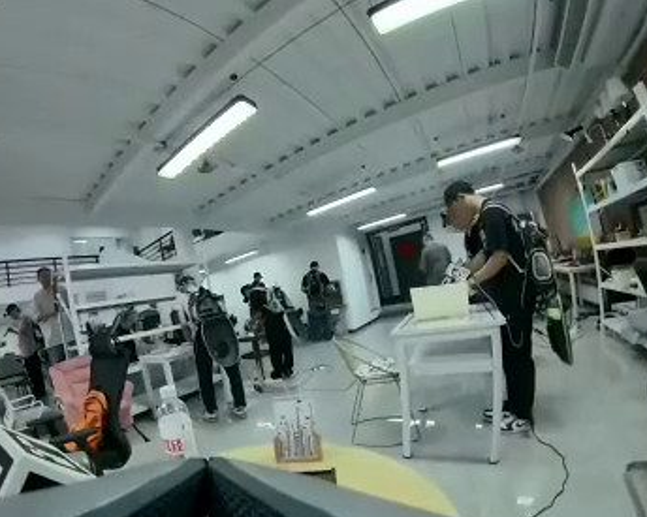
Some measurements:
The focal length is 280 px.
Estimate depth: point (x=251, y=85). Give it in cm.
Roughly 234.5 cm.
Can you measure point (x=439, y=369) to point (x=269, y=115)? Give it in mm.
Roughly 2681 mm.
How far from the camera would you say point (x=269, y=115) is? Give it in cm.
Roughly 286.7 cm.
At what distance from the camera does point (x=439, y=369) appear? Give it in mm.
Roughly 1567 mm.
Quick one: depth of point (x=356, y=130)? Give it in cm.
Roughly 348.6 cm.
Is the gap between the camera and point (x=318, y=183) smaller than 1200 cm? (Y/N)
Y.
